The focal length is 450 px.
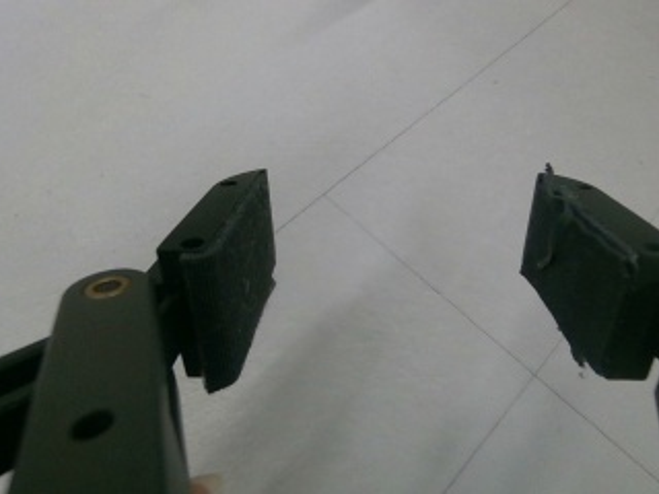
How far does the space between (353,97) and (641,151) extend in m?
0.118

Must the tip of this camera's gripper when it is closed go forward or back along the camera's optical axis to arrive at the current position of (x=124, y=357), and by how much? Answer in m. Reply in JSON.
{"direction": "back", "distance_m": 0.042}

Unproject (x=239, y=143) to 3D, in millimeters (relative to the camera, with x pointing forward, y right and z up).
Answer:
(177, -34, 40)

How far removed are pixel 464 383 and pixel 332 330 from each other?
42 millimetres

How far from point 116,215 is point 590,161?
0.580 ft

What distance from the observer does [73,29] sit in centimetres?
21.4

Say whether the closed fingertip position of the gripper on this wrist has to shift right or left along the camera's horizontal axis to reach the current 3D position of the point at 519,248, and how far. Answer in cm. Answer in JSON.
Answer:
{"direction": "right", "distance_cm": 5.1}

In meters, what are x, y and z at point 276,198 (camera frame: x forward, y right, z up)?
(0.164, -0.018, 0.017)

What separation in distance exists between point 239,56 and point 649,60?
0.187 meters

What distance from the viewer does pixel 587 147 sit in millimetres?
169

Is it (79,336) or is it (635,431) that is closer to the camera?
(79,336)

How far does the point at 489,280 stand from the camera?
5.64 inches

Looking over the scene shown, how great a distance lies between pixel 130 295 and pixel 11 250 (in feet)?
0.354

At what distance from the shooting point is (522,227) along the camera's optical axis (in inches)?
6.01

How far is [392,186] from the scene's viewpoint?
0.536ft

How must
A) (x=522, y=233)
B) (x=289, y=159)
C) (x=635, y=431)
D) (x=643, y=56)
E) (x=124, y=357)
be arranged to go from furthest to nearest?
(x=643, y=56), (x=289, y=159), (x=522, y=233), (x=635, y=431), (x=124, y=357)

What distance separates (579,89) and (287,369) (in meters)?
0.168

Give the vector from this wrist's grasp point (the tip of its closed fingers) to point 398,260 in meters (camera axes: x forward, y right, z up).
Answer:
(0.042, 0.009, -0.009)

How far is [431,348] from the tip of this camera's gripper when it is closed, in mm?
47

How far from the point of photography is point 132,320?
0.236ft

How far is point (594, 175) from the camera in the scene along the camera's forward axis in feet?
0.531

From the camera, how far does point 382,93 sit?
7.36 inches

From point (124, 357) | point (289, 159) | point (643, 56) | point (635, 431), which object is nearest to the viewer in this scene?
point (124, 357)

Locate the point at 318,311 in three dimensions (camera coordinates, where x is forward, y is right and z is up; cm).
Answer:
(14.1, -0.3, -2.0)

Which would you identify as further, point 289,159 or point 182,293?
point 289,159

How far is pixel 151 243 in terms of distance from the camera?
156 millimetres

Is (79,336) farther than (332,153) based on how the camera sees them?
No
